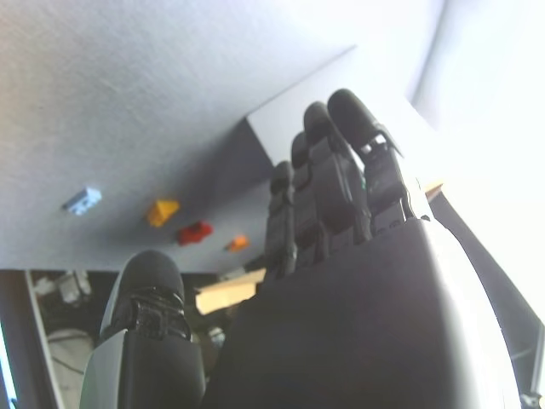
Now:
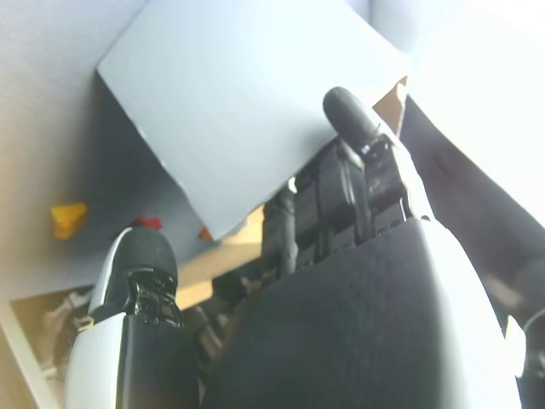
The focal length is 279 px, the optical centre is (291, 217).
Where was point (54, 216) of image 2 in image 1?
[158, 207]
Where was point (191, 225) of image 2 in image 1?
[226, 236]
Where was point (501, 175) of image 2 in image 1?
[489, 240]
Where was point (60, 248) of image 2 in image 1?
[138, 234]
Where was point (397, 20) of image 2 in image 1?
[430, 114]
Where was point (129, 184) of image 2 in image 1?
[211, 194]
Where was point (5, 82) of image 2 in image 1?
[195, 115]
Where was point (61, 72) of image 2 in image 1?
[226, 115]
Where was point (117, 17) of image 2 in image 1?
[273, 90]
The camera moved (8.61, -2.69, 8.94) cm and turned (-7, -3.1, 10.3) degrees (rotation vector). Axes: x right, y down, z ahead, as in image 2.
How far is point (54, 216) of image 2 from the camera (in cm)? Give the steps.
Same point in image 1: (158, 207)
Lens distortion: small
Corrected for the turn = (158, 207) rotated by (7, 3.1, -10.3) degrees = (173, 196)
Disparity in x = 173 − 54 = 119 px
Pixels from centre = 173 − 291 = -118 px
Depth = (focal length × move right − pixels from centre × move ahead) ÷ disparity = (279 × 8.61 − (-118) × 8.94) ÷ 119 = (2402.19 − (-1054.92)) ÷ 119 = 3457.11 ÷ 119 = 29.1 cm
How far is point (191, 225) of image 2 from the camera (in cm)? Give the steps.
Same point in image 1: (226, 236)
Lens distortion: small
Corrected for the turn = (226, 236) rotated by (7, 3.1, -10.3) degrees = (243, 212)
Disparity in x = 243 − 191 = 52 px
Pixels from centre = 243 − 291 = -48 px
Depth = (focal length × move right − pixels from centre × move ahead) ÷ disparity = (279 × 8.61 − (-48) × 8.94) ÷ 52 = (2402.19 − (-429.12)) ÷ 52 = 2831.31 ÷ 52 = 54.4 cm
